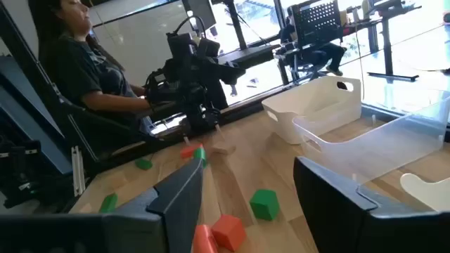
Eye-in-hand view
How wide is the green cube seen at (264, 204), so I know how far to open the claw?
4.1 centimeters.
